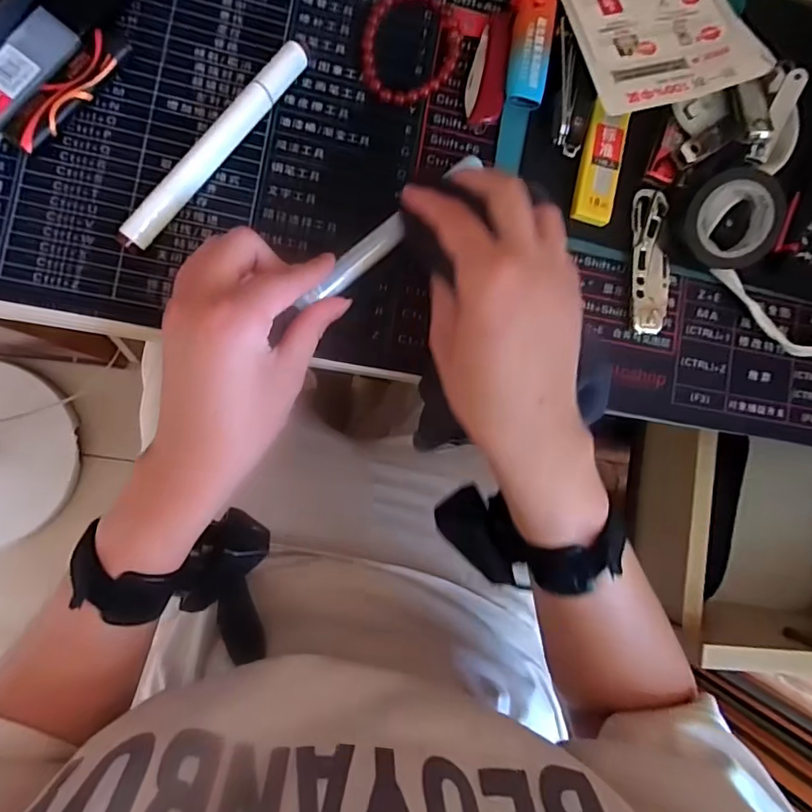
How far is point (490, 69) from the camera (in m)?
0.316
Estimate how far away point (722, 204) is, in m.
0.305
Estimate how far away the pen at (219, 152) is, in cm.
28.7
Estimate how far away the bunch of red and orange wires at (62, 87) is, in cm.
27.4
